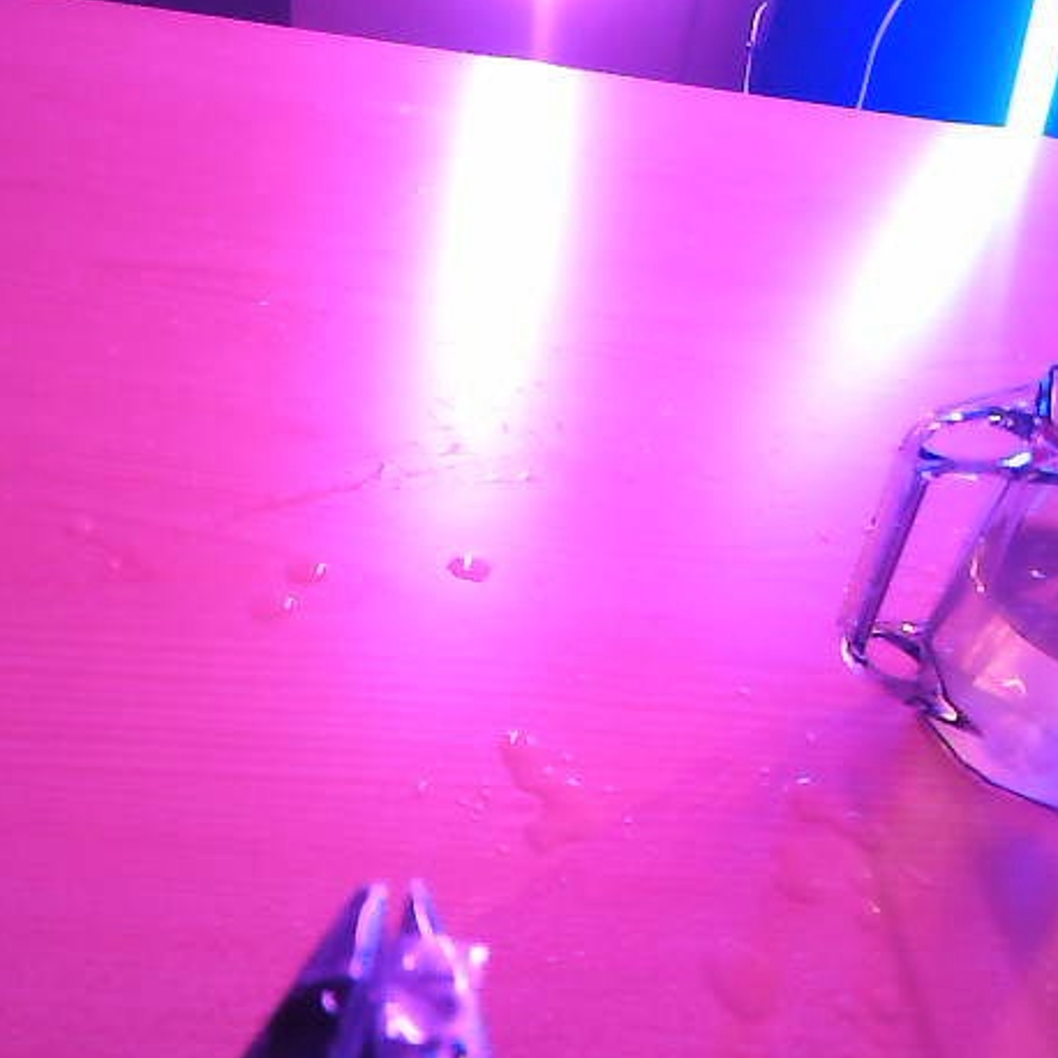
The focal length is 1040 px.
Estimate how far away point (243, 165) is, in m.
0.566
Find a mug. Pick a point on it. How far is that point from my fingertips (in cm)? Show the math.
Where the fingertips would meet: at (390, 931), depth: about 9.5 cm
Mug: at (1056, 659), depth: about 25.8 cm
Ahead = object depth - fingertip depth = 25.8 - 9.5 = 16.3 cm
Right of the fingertips: about 14.7 cm
Down from the fingertips: about -0.2 cm
Total distance = sqrt(ahead^2 + right^2 + down^2) = sqrt(16.3^2 + 14.7^2 + (-0.2)^2) = 22.0 cm
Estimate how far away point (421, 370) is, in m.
0.427
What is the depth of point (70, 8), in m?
0.749
